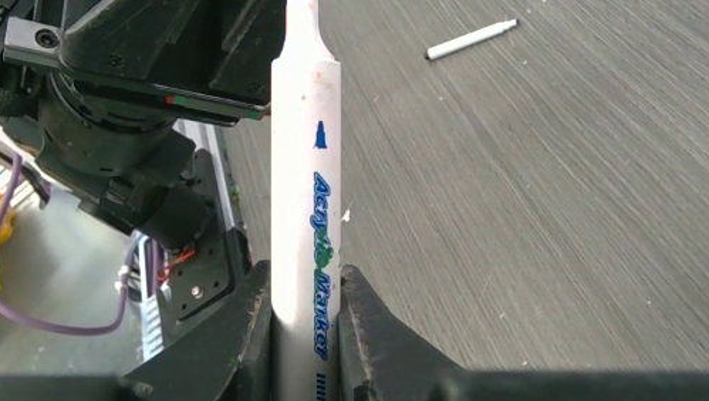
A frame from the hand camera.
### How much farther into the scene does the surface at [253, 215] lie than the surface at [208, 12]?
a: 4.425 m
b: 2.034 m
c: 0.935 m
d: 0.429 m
d

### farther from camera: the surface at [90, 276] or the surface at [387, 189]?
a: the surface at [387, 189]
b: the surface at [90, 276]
b

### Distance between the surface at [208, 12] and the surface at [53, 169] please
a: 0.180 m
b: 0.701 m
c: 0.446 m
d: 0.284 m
a

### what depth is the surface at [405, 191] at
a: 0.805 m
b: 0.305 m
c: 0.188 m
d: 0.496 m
d

